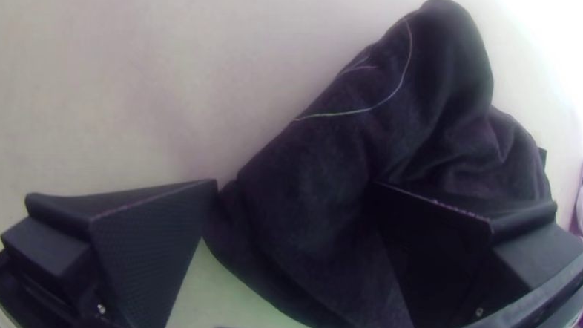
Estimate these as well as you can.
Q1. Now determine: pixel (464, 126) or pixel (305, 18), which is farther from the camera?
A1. pixel (305, 18)

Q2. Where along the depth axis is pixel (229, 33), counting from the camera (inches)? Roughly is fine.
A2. 4

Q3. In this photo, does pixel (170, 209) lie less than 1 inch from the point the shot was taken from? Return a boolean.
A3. False

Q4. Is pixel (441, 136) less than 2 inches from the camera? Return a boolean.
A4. False

